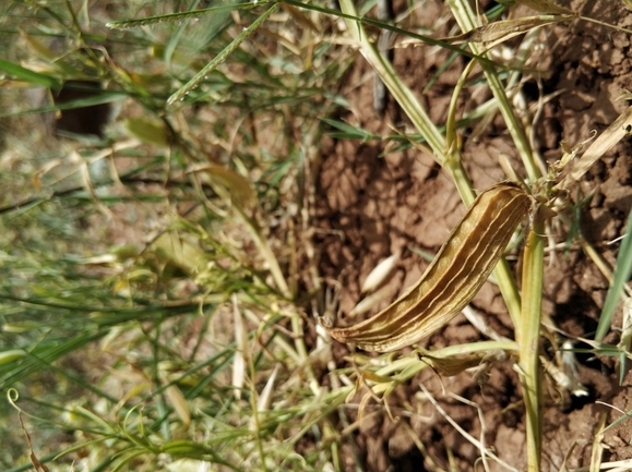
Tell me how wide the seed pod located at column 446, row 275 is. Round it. 1 centimeter
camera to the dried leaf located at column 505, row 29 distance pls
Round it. 19 centimeters
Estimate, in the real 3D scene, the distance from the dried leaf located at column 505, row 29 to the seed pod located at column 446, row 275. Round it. 5 centimeters
